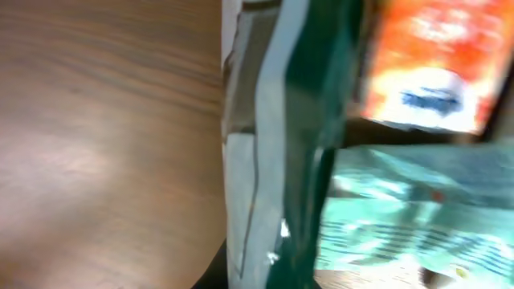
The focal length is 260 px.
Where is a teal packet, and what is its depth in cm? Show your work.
Location: (393, 217)
Endpoints: (414, 145), (414, 263)
Apparent span = 263 - 145 = 118 px
Actual span ≈ 5.8 cm
Depth = focal length · actual span / apparent span = 260 · 5.8 / 118 = 12.8 cm
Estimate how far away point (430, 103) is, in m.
0.118
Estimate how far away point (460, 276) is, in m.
0.119
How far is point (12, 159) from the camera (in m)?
0.238
